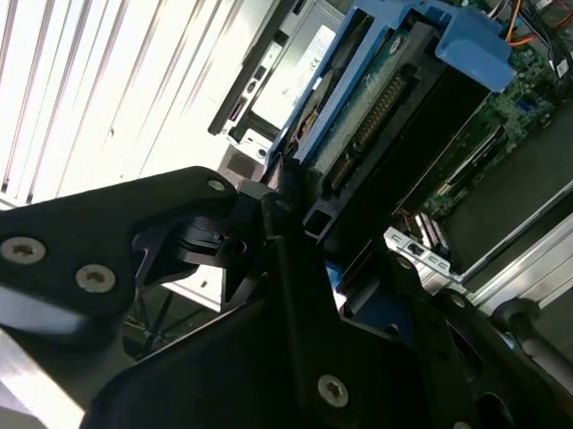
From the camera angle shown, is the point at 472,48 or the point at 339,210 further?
the point at 339,210

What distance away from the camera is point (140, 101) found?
561mm

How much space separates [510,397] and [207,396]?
0.237 ft

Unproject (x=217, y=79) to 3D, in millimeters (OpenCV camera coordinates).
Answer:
(-91, -180, 535)

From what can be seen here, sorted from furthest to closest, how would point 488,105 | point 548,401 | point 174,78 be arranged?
1. point 174,78
2. point 488,105
3. point 548,401

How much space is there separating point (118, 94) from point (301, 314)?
0.57m

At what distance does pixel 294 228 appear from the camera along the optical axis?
4.14 inches

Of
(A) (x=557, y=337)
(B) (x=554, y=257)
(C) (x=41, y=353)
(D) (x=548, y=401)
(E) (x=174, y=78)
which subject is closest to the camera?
(C) (x=41, y=353)

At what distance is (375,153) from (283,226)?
0.04m

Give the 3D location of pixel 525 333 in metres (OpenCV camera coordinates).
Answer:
(0.416, 0.208, 0.671)

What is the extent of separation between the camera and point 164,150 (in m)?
0.60

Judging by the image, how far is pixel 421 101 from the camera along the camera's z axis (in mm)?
108

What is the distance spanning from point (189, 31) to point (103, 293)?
51.3 centimetres

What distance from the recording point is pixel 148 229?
0.09 meters

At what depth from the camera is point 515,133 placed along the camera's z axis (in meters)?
0.52

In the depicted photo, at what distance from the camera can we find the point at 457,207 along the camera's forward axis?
1.902 feet

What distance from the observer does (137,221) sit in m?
0.09

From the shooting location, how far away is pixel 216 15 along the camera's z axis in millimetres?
496

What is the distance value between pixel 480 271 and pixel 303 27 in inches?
12.96

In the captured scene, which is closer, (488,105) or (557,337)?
(488,105)

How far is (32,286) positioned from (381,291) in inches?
3.37

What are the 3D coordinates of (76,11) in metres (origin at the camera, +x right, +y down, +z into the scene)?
(-0.264, -0.256, 0.506)

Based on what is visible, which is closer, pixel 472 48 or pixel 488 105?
pixel 472 48
